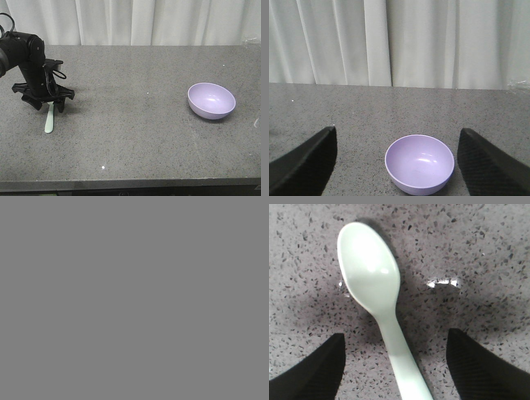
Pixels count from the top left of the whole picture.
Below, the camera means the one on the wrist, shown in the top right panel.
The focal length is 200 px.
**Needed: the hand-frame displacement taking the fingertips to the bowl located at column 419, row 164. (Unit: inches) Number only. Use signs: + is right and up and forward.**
(1.8, -9.1, 9.7)

